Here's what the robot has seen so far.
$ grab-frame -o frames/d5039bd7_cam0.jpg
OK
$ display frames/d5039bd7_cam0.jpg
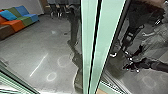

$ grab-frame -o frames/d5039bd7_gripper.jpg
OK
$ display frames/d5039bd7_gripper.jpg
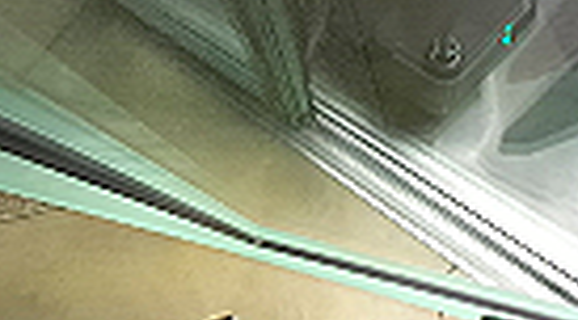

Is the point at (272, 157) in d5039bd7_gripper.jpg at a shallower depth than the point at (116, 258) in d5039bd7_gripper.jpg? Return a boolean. True
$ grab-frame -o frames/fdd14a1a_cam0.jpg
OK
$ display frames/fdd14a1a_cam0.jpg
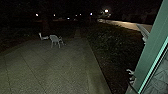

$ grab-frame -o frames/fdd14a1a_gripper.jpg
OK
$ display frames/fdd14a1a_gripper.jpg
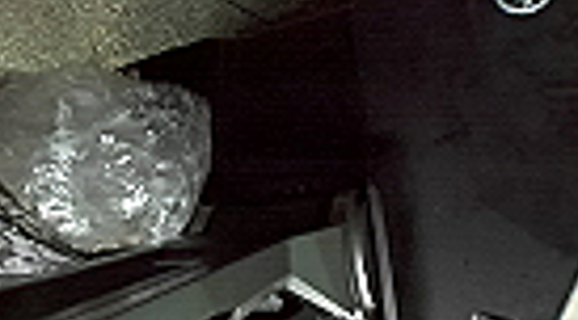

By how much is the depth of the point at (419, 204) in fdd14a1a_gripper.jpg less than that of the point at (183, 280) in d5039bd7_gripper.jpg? 0.9 m.
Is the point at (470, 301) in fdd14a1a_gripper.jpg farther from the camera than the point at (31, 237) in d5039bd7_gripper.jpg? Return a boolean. False
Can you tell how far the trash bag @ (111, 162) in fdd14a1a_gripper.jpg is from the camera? 0.3 m.
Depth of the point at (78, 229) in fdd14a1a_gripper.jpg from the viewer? 0.3 m.
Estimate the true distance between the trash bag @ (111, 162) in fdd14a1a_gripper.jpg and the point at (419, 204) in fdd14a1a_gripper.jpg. 0.3 m.
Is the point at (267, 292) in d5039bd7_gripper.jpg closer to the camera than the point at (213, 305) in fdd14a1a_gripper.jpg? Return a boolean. False
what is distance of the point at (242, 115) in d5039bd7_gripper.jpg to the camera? 1.2 m.
